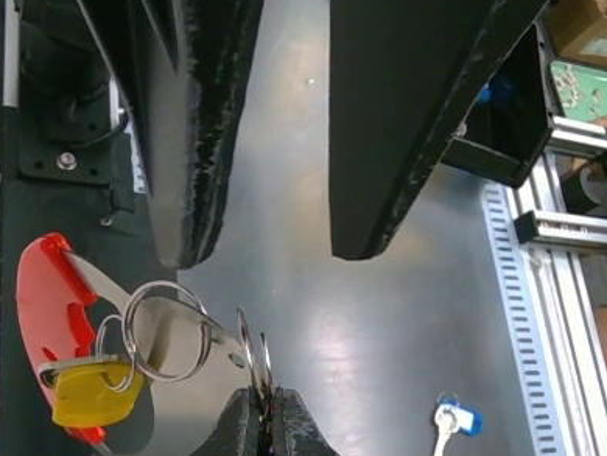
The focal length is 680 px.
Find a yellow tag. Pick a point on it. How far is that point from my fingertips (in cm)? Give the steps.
Where the fingertips would meet: at (272, 404), depth ≈ 14.9 cm
Yellow tag: at (94, 406), depth ≈ 17.9 cm
Forward = object depth - fingertip depth = 17.9 - 14.9 = 3.0 cm
Right of the fingertips ≈ -4.7 cm
Down from the fingertips ≈ 0.5 cm
Straight-line distance = √(forward² + right² + down²) = √(3.0² + (-4.7)² + 0.5²) = 5.6 cm
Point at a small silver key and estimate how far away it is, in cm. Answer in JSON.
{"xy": [447, 419], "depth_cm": 59.0}
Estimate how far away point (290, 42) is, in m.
0.655
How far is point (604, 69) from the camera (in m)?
2.431
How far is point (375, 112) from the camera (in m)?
0.120
